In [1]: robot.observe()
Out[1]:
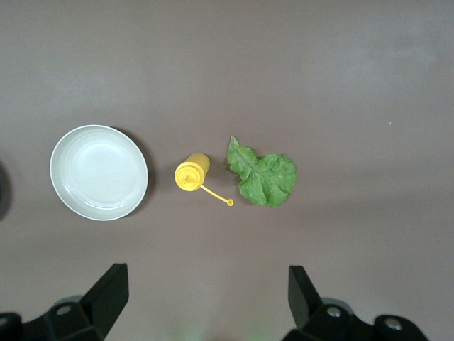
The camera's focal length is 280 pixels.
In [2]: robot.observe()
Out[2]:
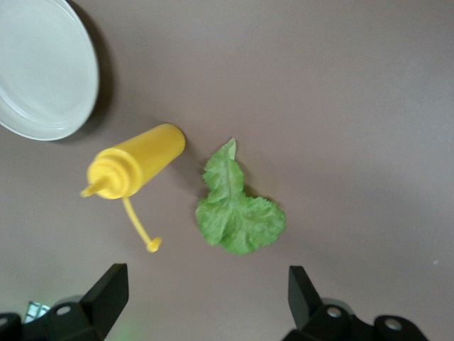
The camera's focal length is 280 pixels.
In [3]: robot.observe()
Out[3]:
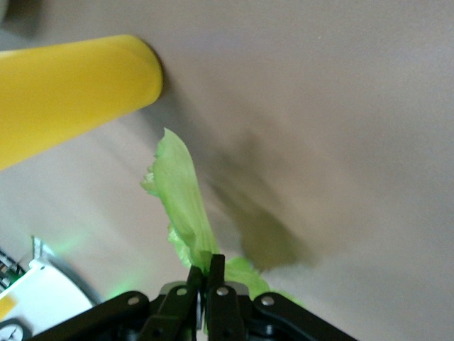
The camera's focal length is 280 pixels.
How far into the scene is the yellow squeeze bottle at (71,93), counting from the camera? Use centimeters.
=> 12.9
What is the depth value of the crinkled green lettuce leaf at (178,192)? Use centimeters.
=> 14.1
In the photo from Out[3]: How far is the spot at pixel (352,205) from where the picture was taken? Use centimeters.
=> 15.6
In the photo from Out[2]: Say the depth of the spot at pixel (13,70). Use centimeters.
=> 37.1
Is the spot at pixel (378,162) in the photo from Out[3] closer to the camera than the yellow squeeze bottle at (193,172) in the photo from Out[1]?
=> Yes
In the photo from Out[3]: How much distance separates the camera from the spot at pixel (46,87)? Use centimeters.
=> 12.0
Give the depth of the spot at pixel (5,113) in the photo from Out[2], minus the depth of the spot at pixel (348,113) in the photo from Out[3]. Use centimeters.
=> 25.0
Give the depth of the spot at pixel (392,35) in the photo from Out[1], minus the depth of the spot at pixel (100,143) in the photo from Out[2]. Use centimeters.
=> 12.5
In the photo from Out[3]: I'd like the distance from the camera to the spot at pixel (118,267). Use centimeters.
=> 36.1
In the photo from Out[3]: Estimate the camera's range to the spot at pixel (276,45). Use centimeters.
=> 13.3
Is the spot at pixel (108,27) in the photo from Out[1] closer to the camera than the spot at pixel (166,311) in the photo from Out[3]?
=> No
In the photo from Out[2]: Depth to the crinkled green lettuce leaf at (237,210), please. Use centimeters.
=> 37.5
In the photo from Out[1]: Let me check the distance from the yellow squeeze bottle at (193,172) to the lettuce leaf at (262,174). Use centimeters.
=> 18.3
